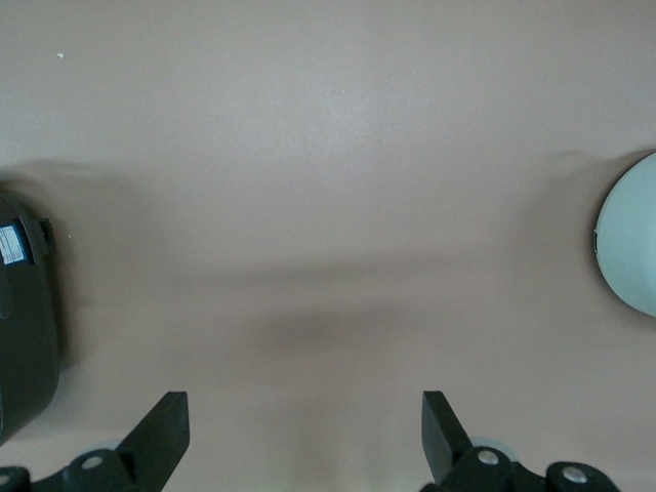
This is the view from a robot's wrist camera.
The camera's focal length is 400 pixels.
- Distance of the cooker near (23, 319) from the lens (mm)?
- Roughly 484mm
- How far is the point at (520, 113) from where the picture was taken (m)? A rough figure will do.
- Roughly 0.55m
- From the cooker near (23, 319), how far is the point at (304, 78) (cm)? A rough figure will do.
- Roughly 47cm
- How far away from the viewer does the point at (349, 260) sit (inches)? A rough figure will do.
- Roughly 23in
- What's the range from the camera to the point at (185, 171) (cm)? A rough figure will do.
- Roughly 56cm
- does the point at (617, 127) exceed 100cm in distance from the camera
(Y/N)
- N
